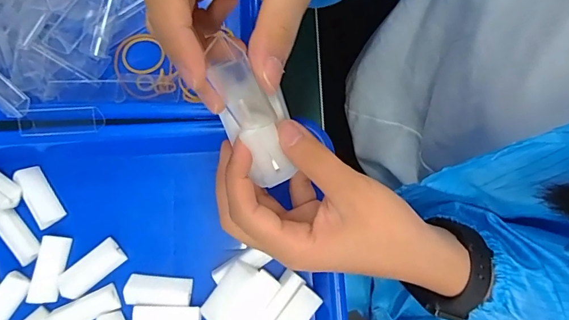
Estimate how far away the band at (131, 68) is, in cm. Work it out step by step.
Edge pixels: (121, 55), (164, 55)
Actual span ≈ 3.6 cm
Span in pixels = 164 - 121 = 43 px
Focal length ≈ 420 px
Distance = focal length * actual span / span in pixels = 420 * 3.6 / 43 = 35.2 cm
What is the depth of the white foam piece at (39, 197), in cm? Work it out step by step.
Edge pixels: (22, 168), (53, 224)
Actual span ≈ 4.8 cm
Span in pixels = sqrt((53 - 22)^2 + (224 - 168)^2) = 64 px
Distance = focal length * actual span / span in pixels = 420 * 4.8 / 64 = 31.5 cm
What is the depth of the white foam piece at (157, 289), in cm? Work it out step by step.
Edge pixels: (123, 288), (191, 294)
Actual span ≈ 4.9 cm
Span in pixels = sqrt((191 - 123)^2 + (294 - 288)^2) = 68 px
Distance = focal length * actual span / span in pixels = 420 * 4.9 / 68 = 30.3 cm
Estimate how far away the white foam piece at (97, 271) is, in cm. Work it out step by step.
Edge pixels: (59, 294), (119, 247)
Actual span ≈ 5.6 cm
Span in pixels = sqrt((119 - 59)^2 + (294 - 247)^2) = 76 px
Distance = focal length * actual span / span in pixels = 420 * 5.6 / 76 = 30.9 cm
